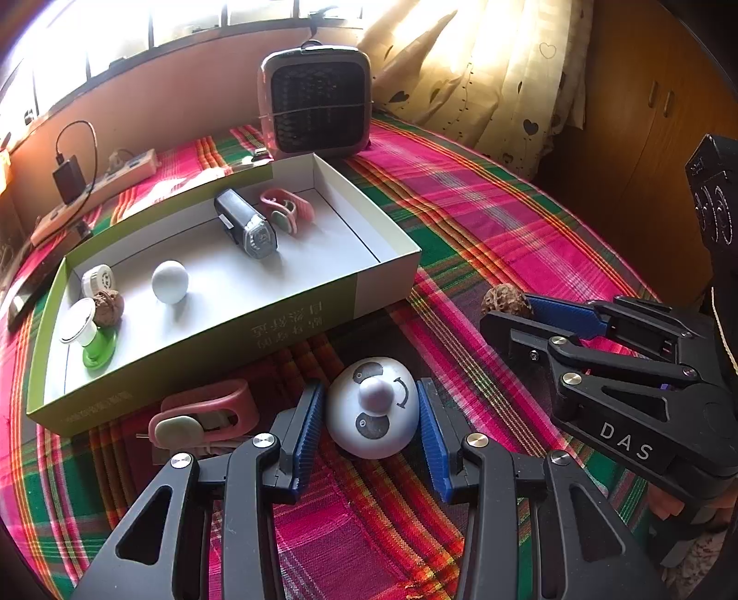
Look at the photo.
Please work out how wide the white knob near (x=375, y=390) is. 1.3cm
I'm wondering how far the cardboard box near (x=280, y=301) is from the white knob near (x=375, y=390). 5.1cm
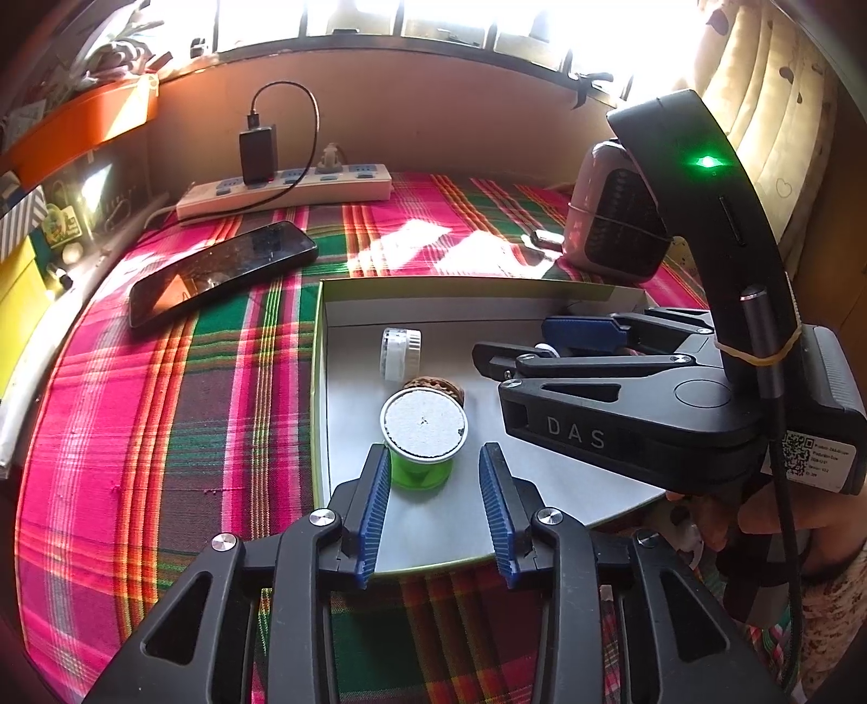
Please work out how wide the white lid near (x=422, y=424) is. 3.3cm
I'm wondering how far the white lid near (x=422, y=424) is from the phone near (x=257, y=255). 19.8cm
